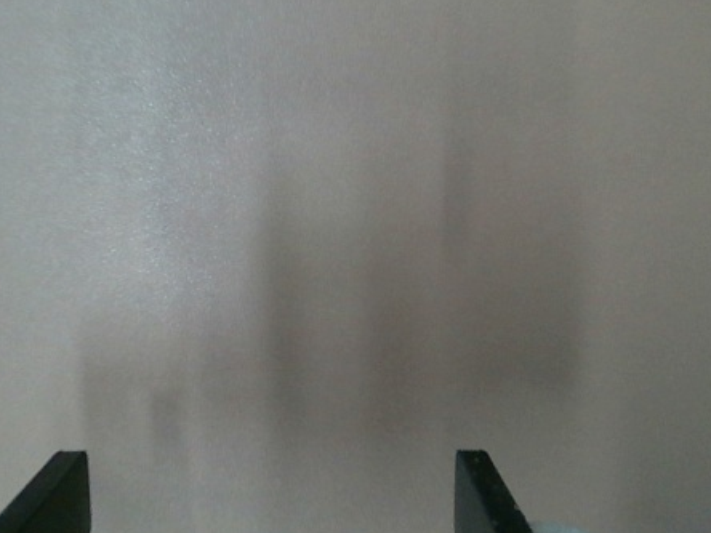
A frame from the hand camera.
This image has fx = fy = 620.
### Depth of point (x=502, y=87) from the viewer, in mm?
The range from the camera to point (x=502, y=87) is 200mm.

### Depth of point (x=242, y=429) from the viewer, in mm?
The range from the camera to point (x=242, y=429) is 202mm.

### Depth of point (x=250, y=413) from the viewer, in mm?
The range from the camera to point (x=250, y=413) is 201mm.

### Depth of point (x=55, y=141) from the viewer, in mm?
The range from the camera to point (x=55, y=141) is 185mm.

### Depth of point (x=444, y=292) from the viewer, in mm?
The range from the camera to point (x=444, y=292) is 205mm.

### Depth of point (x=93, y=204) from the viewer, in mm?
The range from the camera to point (x=93, y=204) is 188mm.

